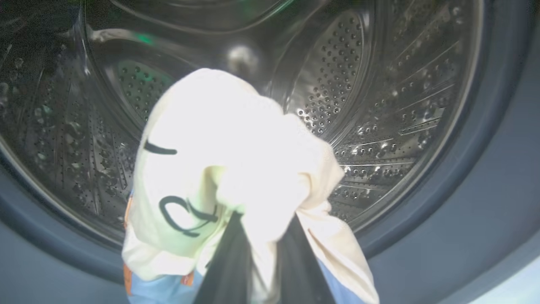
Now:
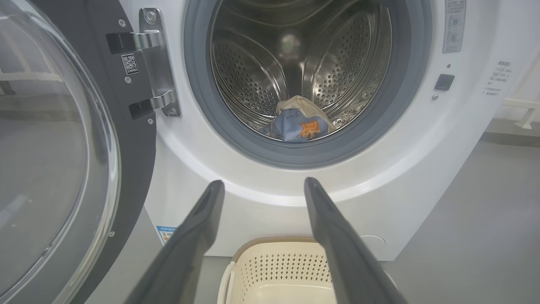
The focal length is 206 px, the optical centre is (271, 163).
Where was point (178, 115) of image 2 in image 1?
out of view
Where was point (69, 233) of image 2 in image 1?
out of view
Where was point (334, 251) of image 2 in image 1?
on the gripper
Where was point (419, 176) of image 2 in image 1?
out of view
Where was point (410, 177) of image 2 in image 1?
out of view
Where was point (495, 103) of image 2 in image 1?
out of view
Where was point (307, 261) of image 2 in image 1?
out of view
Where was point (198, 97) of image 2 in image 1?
out of view
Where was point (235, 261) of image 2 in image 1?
out of view
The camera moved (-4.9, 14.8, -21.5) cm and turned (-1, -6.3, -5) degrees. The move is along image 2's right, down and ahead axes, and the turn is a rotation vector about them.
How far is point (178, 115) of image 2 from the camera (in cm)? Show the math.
In image 1: out of view, so can't triangulate
Depth ≈ 31.8 cm
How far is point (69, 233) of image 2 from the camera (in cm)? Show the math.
In image 1: out of view, so can't triangulate
Depth ≈ 19.3 cm
